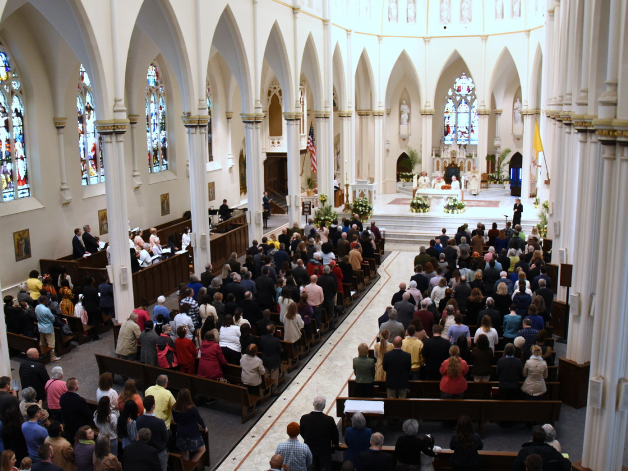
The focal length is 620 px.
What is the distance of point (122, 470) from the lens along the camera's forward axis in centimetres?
659

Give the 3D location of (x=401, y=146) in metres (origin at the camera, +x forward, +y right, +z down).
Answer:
(35.57, 5.00, -5.05)

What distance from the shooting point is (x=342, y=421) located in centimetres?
947

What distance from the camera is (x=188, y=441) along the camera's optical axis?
8.16 meters

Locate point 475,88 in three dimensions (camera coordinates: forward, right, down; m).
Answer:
(30.07, 7.80, -7.11)

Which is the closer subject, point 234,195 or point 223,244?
point 223,244

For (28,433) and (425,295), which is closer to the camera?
(28,433)

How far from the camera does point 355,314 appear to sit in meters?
15.3

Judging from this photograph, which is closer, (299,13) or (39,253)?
(39,253)

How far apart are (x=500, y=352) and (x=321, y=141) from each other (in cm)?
1637

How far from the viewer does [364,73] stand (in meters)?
31.0

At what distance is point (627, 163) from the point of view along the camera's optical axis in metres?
7.41

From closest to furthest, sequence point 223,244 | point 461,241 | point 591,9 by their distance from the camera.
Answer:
1. point 591,9
2. point 461,241
3. point 223,244

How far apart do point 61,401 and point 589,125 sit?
354 inches

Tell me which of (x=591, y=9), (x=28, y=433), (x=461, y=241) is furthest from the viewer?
(x=461, y=241)

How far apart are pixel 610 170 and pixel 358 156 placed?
26307 millimetres

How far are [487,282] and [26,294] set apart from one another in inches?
372

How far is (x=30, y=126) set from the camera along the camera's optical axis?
655 inches

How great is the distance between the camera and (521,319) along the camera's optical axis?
10.6 meters

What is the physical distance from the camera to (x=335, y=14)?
25777 mm

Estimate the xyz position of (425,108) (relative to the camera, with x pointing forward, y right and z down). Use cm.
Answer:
(3082, 549, -626)

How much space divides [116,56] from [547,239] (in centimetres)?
1291

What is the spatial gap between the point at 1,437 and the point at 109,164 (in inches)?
276
